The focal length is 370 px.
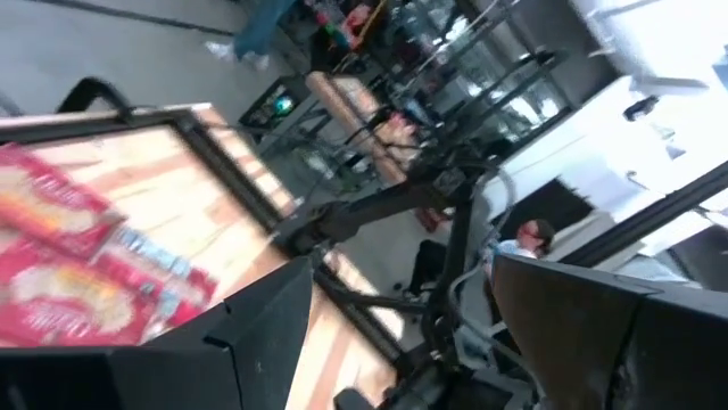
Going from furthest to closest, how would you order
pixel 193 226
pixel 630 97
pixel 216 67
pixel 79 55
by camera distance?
1. pixel 630 97
2. pixel 216 67
3. pixel 79 55
4. pixel 193 226

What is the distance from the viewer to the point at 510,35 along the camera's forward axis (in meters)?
4.421

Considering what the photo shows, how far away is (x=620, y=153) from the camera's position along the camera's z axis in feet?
14.691

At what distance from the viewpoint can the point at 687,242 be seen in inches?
141.55

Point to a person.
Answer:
(527, 237)

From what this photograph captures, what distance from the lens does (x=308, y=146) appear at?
3354 millimetres

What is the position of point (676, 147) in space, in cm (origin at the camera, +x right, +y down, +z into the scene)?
(363.3, -72.5, 428.6)

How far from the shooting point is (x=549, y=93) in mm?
4610

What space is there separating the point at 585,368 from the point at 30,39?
2650 millimetres

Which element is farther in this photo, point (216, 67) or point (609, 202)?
point (609, 202)

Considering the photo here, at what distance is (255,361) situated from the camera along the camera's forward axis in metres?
0.068

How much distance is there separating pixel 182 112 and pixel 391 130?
1.707 meters

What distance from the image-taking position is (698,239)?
140.66 inches

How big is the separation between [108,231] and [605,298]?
0.580 m

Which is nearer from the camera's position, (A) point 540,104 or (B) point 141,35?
(B) point 141,35

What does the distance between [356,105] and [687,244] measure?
364.0 cm

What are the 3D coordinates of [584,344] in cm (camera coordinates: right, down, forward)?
(3.9, 2.5, 6.7)

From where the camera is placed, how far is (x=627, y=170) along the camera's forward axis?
4470 millimetres
